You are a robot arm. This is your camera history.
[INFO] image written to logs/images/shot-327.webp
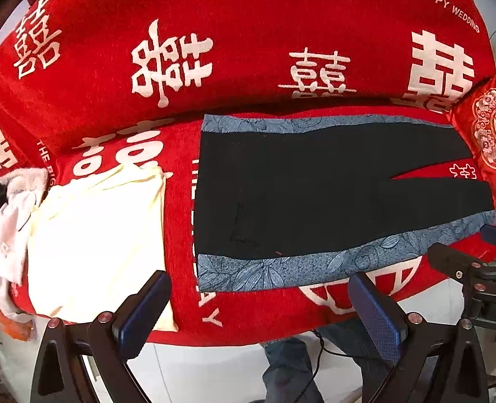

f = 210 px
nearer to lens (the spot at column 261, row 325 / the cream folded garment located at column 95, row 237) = the spot at column 261, row 325
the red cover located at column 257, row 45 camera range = 39.4 cm
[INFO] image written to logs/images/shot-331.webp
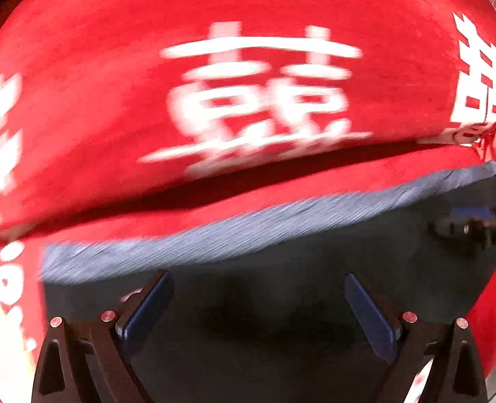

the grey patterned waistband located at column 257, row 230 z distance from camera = 15.7 cm
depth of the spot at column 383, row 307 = 6.9 cm
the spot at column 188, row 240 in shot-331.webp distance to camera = 15.3 cm
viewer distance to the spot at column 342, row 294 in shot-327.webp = 36.5 cm
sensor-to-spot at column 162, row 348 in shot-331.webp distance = 12.0 cm
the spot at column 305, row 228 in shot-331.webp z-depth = 15.8 cm
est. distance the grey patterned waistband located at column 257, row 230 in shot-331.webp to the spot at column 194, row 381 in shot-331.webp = 12.4 cm
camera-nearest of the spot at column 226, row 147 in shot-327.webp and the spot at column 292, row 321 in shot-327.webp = the spot at column 292, row 321 in shot-327.webp
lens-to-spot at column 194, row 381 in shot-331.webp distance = 10.4 cm
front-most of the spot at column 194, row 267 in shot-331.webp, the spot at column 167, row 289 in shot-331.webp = the spot at column 167, row 289 in shot-331.webp
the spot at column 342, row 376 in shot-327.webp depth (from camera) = 64.9 cm
